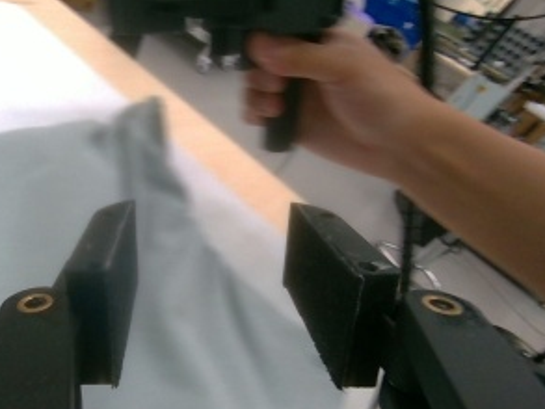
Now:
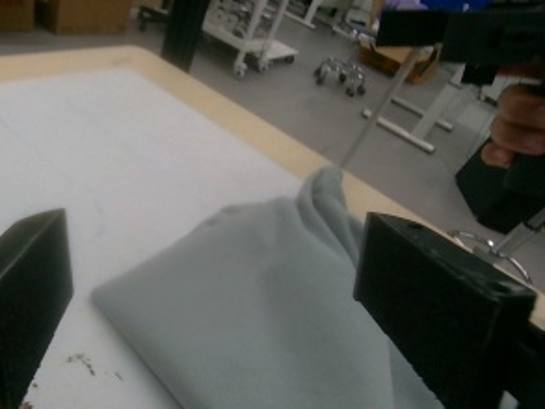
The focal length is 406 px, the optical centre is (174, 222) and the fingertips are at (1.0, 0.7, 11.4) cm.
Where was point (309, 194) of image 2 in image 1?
[118, 118]
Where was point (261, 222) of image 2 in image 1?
[53, 136]
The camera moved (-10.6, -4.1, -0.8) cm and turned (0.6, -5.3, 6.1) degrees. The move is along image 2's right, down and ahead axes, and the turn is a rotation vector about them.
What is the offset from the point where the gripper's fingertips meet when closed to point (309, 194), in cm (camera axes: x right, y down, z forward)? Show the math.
In image 1: (118, 118)
Lens distortion: small
Corrected for the turn = (118, 118) rotated by (-0.6, 5.3, -6.1) degrees = (146, 128)
Shift in x = 146 − 309 = -163 px
Pixels from centre = 146 − 174 = -28 px
Depth = (focal length × move right − pixels from centre × move ahead) ÷ shift = (406 × (-10.6) − (-28) × (-0.8)) ÷ (-163) = (-4303.6 − 22.4) ÷ (-163) = -4326 ÷ (-163) = 26.5 cm
Right of the camera = (x − centre x) × depth ÷ focal length = (309 − 174) × 26.5 ÷ 406 = 8.8 cm
Down from the camera = (y − centre y) × depth ÷ focal length = (194 − 222) × 26.5 ÷ 406 = -1.8 cm
Offset = (right, down, depth) − fingertips = (8.8, -1.8, 26.5) − (1.0, 0.7, 11.4) = (7.8, -2.5, 15.1) cm
If I closed now, would that point be between the fingertips? no
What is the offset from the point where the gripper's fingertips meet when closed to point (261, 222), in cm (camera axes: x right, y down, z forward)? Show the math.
In image 1: (53, 136)
Lens distortion: small
Corrected for the turn = (53, 136) rotated by (-0.6, 5.3, -6.1) degrees = (85, 153)
Shift in x = 85 − 261 = -176 px
Pixels from centre = 85 − 174 = -89 px
Depth = (focal length × move right − pixels from centre × move ahead) ÷ shift = (406 × (-10.6) − (-89) × (-0.8)) ÷ (-176) = (-4303.6 − 71.2) ÷ (-176) = -4374.8 ÷ (-176) = 24.9 cm
Right of the camera = (x − centre x) × depth ÷ focal length = (261 − 174) × 24.9 ÷ 406 = 5.3 cm
Down from the camera = (y − centre y) × depth ÷ focal length = (222 − 222) × 24.9 ÷ 406 = 0.0 cm
Offset = (right, down, depth) − fingertips = (5.3, 0.0, 24.9) − (1.0, 0.7, 11.4) = (4.3, -0.7, 13.5) cm
If I closed now, would that point be between the fingertips? no
